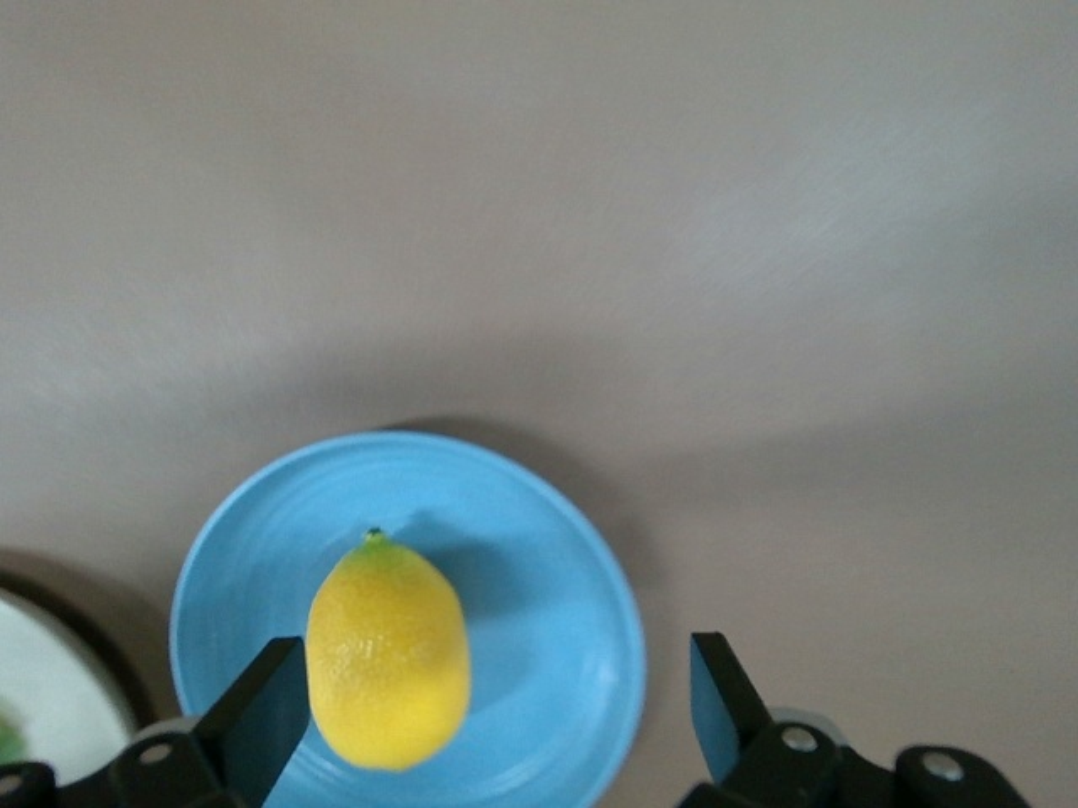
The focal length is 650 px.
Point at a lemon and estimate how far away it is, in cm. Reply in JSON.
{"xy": [389, 653], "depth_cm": 22.4}
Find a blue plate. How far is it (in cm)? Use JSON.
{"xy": [539, 574], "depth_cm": 27.7}
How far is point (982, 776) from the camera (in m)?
0.093
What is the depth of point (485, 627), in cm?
28.4
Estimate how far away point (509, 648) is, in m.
0.284
